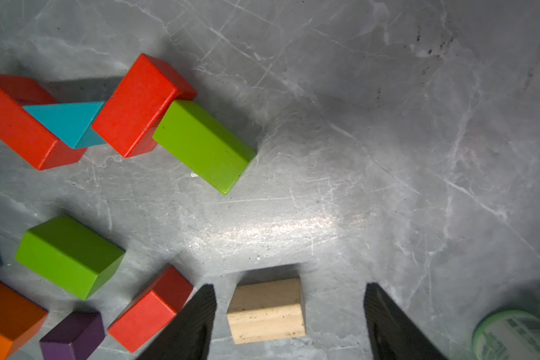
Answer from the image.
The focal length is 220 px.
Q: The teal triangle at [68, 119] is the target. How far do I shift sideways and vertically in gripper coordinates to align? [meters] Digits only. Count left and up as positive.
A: [0.14, 0.05]
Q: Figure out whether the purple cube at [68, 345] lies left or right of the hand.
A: left
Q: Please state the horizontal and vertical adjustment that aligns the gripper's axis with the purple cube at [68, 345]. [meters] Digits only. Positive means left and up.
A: [0.18, -0.12]
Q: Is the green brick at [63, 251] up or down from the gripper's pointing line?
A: down
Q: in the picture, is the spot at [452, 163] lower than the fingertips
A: No.
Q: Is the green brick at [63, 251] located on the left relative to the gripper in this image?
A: Yes.
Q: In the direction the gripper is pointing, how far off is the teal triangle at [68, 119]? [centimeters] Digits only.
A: 8
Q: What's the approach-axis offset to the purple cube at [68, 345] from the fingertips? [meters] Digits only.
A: 0.04
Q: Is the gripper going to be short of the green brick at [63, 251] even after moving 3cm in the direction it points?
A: Yes.
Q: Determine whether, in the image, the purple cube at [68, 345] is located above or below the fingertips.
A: Below.
